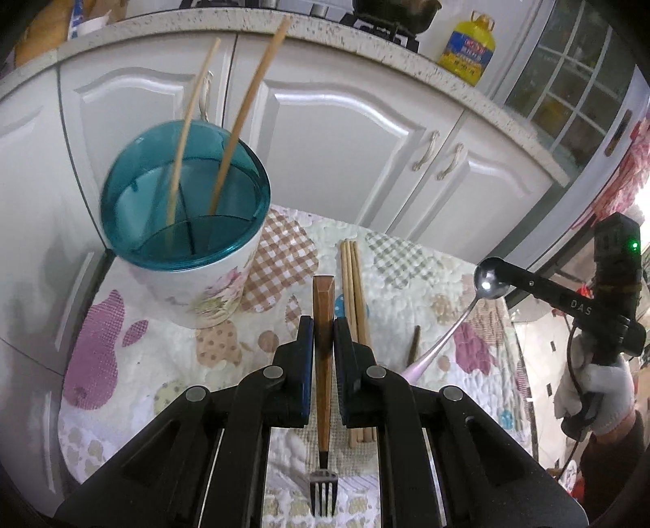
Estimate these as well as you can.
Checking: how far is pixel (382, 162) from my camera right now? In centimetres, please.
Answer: Around 48.4 cm.
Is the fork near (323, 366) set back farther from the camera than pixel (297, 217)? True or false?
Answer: False.
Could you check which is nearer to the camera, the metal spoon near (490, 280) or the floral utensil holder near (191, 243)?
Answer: The floral utensil holder.
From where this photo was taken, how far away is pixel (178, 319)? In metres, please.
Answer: Around 0.185 m.
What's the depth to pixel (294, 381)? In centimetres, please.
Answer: Around 7.6 cm.
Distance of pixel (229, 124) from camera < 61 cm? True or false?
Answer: True.
